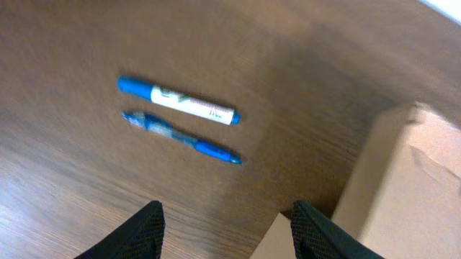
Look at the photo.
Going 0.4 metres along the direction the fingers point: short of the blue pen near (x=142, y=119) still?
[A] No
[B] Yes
[A] No
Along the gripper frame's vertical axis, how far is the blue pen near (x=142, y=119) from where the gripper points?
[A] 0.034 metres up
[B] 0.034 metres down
[B] 0.034 metres down
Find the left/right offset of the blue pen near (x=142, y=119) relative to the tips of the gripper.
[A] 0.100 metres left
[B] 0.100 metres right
[A] 0.100 metres left
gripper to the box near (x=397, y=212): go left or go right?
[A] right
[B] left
[A] right
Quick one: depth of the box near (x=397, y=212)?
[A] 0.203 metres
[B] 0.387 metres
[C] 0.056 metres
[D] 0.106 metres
[A] 0.203 metres
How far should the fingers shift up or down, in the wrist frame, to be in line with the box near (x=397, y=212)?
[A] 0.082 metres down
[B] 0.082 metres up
[A] 0.082 metres down
